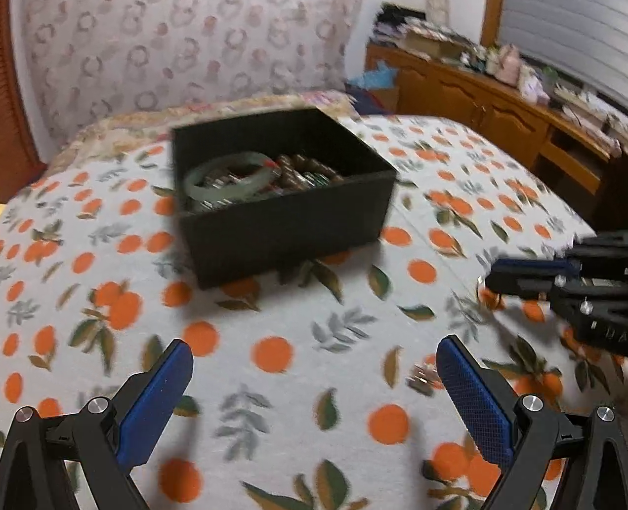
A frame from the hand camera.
The camera is separated from the spot at pixel (x=349, y=137) by 8.3 inches.
In this image, the depth of the spot at pixel (x=202, y=46) is roughly 59.0 inches.
Between the spot at pixel (x=490, y=336) and the spot at pixel (x=376, y=477), the one lying at greater depth is the spot at pixel (x=490, y=336).
The spot at pixel (x=498, y=333) is at a depth of 6.4 inches.
The distance from the spot at pixel (x=349, y=137) to the spot at pixel (x=524, y=43) is 76.5 inches.
Between the spot at pixel (x=524, y=43) and the spot at pixel (x=228, y=305), the one that lies farther from the camera is the spot at pixel (x=524, y=43).
